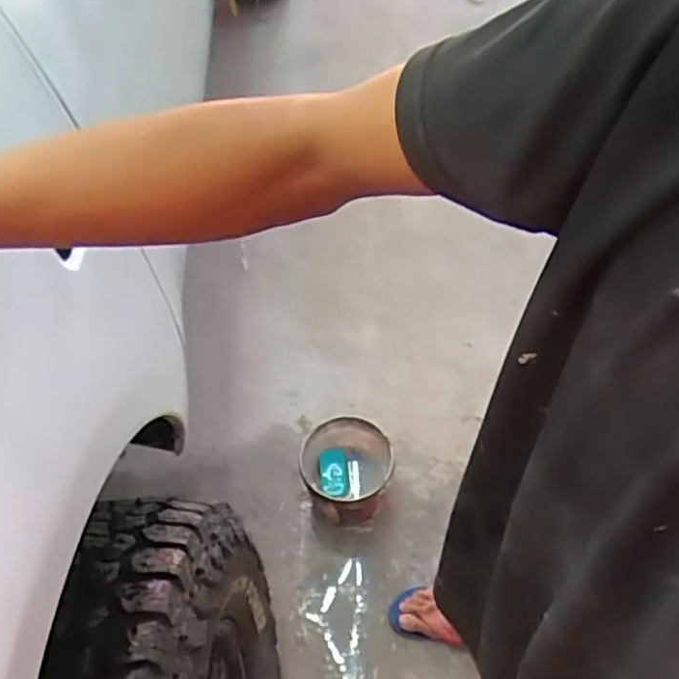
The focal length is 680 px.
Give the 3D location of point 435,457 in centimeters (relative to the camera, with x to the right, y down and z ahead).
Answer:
(23.5, 28.9, 165.8)

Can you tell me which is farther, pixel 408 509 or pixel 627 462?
pixel 408 509

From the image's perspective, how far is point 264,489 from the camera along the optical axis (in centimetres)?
161.5

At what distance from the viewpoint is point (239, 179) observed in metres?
0.375

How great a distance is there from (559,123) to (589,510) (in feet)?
0.540

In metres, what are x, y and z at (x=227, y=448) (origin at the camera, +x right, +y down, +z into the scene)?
(-0.270, 0.261, 1.628)

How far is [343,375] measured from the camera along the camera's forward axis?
1803 mm

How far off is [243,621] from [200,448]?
0.500 meters

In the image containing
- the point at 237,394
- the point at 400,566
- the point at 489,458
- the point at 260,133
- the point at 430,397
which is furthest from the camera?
the point at 430,397

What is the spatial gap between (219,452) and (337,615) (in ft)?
1.498

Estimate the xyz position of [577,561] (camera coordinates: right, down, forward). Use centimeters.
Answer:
(11.2, 10.5, 31.9)

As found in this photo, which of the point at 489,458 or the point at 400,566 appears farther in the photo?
the point at 400,566

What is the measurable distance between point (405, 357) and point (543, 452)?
1.500 metres

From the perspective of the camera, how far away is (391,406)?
1891mm

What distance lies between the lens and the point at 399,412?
6.213 feet

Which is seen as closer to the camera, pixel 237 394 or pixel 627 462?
pixel 627 462

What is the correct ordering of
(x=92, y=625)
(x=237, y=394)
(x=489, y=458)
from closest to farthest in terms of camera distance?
1. (x=489, y=458)
2. (x=92, y=625)
3. (x=237, y=394)

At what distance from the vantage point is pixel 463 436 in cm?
167.7

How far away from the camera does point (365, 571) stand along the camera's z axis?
60.45 inches

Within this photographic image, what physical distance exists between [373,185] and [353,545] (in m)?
1.309

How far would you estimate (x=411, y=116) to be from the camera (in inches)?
12.50

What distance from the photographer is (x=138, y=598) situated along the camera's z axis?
2.373ft

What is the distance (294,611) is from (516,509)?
1.201m
